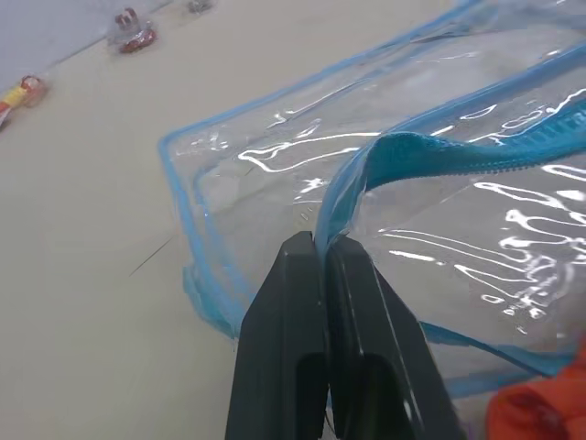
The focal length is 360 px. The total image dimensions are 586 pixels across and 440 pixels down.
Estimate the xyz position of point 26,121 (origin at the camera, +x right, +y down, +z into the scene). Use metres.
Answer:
(-0.293, -0.111, 0.397)

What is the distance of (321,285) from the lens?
0.07 metres

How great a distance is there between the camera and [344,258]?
76 millimetres

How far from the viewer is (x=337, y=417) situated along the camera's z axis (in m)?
0.07

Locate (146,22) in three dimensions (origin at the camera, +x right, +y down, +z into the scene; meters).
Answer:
(-0.185, -0.253, 0.456)

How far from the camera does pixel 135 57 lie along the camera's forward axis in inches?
16.79

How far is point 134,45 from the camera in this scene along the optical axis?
441 mm

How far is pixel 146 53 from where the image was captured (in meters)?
0.42

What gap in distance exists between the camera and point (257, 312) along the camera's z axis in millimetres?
67

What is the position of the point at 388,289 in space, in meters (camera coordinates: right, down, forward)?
(0.019, 0.013, 0.071)

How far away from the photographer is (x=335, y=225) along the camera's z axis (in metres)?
0.09

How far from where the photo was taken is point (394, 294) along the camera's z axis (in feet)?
0.23
